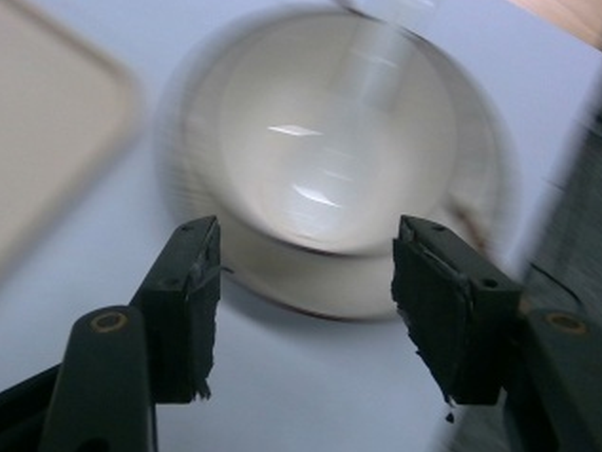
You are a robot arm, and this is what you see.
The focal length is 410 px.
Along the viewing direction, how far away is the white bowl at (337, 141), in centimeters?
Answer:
Approximately 24.4 centimeters
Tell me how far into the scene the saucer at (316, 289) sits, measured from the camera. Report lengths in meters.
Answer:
Approximately 0.211 meters
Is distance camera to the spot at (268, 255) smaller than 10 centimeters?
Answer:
No
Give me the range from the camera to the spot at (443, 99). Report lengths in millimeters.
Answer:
Approximately 257 millimeters
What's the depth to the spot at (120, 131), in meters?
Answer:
Approximately 0.227 meters
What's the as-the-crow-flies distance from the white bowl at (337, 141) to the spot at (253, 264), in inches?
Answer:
Approximately 3.5 inches
